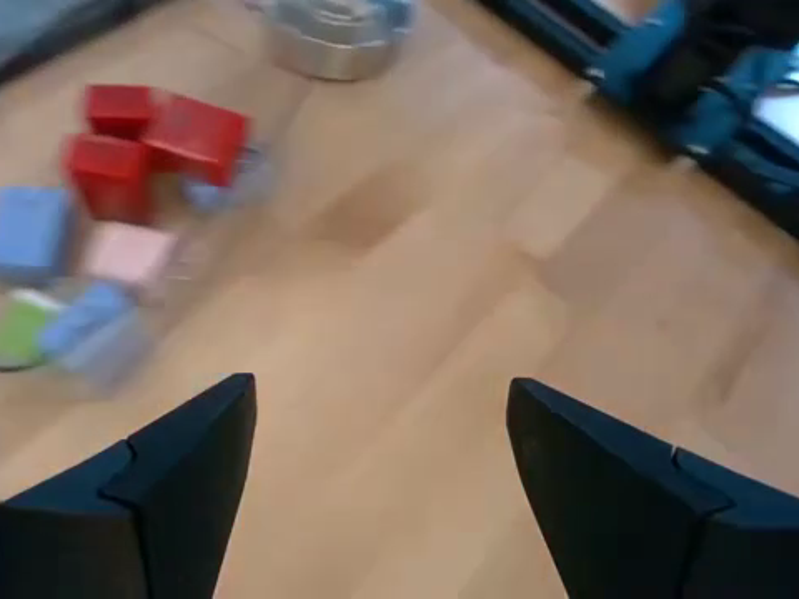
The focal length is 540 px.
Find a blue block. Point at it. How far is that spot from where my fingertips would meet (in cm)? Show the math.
Where the fingertips would meet: at (379, 399), depth: about 11.0 cm
Blue block: at (27, 227), depth: about 33.0 cm
Ahead = object depth - fingertip depth = 33.0 - 11.0 = 22.0 cm
Right of the fingertips: about -19.6 cm
Down from the fingertips: about -6.7 cm
Distance = sqrt(ahead^2 + right^2 + down^2) = sqrt(22.0^2 + (-19.6)^2 + (-6.7)^2) = 30.2 cm
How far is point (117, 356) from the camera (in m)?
0.313
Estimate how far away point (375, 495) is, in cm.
32.4
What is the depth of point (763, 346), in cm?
40.2
